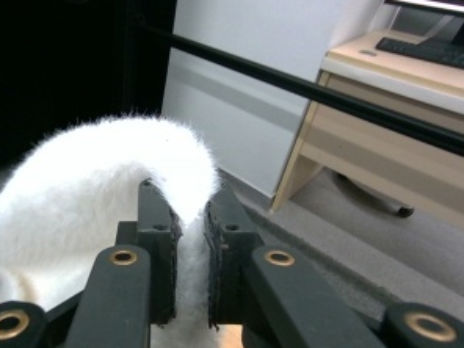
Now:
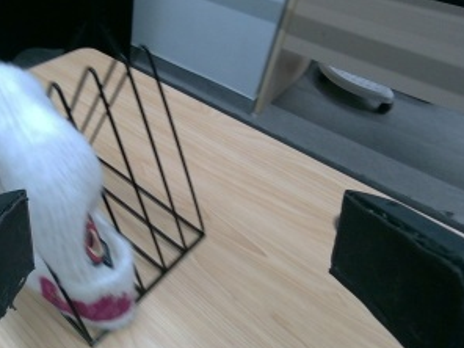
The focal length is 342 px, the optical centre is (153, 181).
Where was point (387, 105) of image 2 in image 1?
[408, 210]
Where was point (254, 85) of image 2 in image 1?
[273, 184]
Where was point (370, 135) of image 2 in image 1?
[391, 241]
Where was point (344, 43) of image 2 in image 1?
[360, 157]
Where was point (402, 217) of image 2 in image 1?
on the gripper
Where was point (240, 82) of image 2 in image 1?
[259, 180]
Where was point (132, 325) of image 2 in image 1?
out of view
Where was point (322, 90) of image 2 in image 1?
[340, 187]
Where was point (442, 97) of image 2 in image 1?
[463, 222]
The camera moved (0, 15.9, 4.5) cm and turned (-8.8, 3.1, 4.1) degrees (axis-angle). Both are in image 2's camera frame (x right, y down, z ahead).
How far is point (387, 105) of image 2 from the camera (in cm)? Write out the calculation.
Same point in image 1: (408, 210)
Lens distortion: small
Corrected for the turn = (408, 210) rotated by (8.8, -3.1, -4.1) degrees = (380, 140)
Disparity in y = 140 - 105 = 35 px
Pixels from centre = 140 - 181 = -41 px
Depth = (focal length * move down - pixels from centre * move ahead) / disparity = (342 * 15.9 - (-41) * 4.5) / 35 = (5437.8 - (-184.5)) / 35 = 5622.3 / 35 = 160.6 cm
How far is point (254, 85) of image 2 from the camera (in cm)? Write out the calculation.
Same point in image 1: (273, 184)
Lens distortion: small
Corrected for the turn = (273, 184) rotated by (8.8, -3.1, -4.1) degrees = (252, 124)
Disparity in y = 124 - 85 = 39 px
Pixels from centre = 124 - 181 = -57 px
Depth = (focal length * move down - pixels from centre * move ahead) / disparity = (342 * 15.9 - (-57) * 4.5) / 39 = (5437.8 - (-256.5)) / 39 = 5694.3 / 39 = 146.0 cm
